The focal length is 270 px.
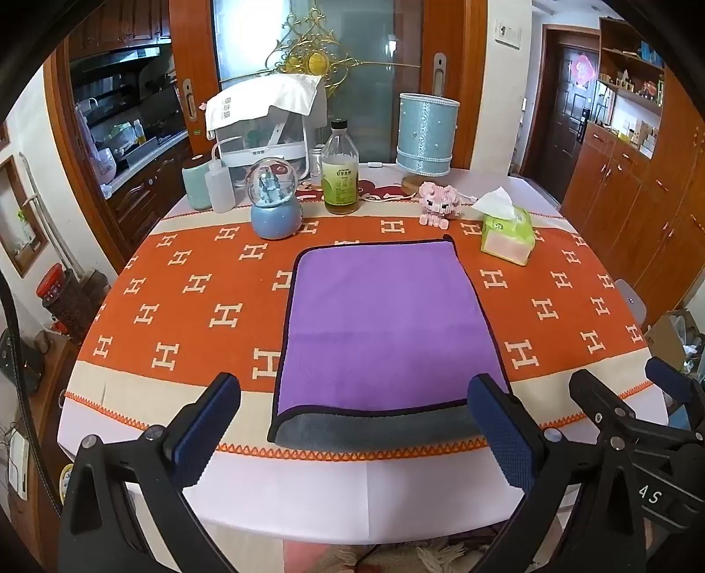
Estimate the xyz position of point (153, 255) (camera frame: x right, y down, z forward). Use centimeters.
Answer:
(-45.0, -9.8, 49.4)

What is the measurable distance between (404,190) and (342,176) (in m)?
0.211

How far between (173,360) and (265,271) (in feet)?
0.696

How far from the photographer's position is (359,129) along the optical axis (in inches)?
29.01

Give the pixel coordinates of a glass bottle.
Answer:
(339, 170)

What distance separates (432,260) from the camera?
17.42 inches

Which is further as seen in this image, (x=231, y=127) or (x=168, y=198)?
(x=168, y=198)

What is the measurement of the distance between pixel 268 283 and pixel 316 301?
0.095 m

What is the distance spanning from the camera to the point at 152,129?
1.303 metres

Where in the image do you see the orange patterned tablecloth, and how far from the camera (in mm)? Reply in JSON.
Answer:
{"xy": [176, 309], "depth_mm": 391}

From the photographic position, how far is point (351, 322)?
36.6cm

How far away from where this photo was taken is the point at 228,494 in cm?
21.7

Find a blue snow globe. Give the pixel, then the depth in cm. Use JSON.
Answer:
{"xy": [276, 201], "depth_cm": 45.9}

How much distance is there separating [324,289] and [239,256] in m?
0.194

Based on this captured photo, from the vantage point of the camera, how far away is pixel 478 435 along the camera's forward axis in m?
0.261

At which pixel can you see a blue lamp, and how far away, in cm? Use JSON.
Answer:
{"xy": [425, 132], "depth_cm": 48.5}

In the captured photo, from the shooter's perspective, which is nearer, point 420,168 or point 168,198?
point 420,168

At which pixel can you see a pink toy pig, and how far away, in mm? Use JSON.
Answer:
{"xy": [439, 203], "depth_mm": 492}

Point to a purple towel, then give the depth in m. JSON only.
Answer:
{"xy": [384, 322], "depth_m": 0.366}

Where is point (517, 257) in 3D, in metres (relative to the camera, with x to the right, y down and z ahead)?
(0.315, -0.077, 0.439)

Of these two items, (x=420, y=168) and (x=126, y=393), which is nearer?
(x=126, y=393)

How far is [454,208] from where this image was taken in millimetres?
502

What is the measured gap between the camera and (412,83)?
602 millimetres
